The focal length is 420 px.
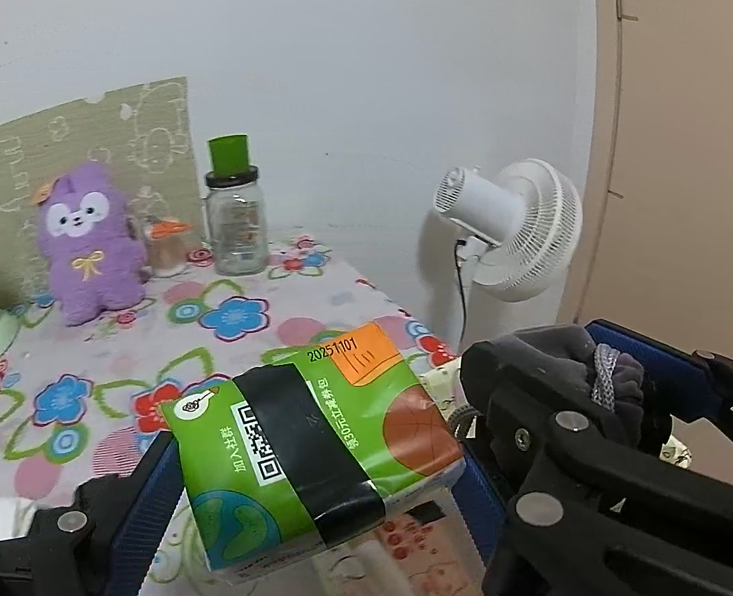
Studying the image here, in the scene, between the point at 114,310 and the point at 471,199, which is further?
the point at 471,199

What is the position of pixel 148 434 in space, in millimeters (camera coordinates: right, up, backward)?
(-185, -116, -306)

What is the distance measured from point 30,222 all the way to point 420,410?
0.64m

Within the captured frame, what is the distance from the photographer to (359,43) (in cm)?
62.9

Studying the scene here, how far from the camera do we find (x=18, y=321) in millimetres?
451

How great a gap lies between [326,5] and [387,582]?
746 mm

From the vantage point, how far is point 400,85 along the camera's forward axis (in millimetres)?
706

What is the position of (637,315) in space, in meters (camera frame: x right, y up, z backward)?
(0.794, -0.035, -1.031)

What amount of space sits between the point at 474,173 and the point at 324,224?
0.946 ft

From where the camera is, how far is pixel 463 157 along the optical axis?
0.86 m

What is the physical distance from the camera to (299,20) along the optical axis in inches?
22.06

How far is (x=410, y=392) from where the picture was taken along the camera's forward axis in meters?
0.12

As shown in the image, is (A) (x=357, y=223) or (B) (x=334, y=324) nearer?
(B) (x=334, y=324)

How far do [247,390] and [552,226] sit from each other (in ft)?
2.22

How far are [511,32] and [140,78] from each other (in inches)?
30.39

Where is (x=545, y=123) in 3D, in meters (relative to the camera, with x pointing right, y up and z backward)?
(0.474, 0.453, -0.948)

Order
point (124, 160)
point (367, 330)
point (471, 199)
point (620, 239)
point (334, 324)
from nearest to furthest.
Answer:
point (367, 330) < point (334, 324) < point (124, 160) < point (471, 199) < point (620, 239)

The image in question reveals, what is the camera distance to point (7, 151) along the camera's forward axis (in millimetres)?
405

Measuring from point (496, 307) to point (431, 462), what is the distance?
1.12m

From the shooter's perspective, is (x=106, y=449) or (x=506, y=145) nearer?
(x=106, y=449)

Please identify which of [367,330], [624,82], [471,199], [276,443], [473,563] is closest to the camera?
[276,443]

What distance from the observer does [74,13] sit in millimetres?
374

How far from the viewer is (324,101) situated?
650 mm
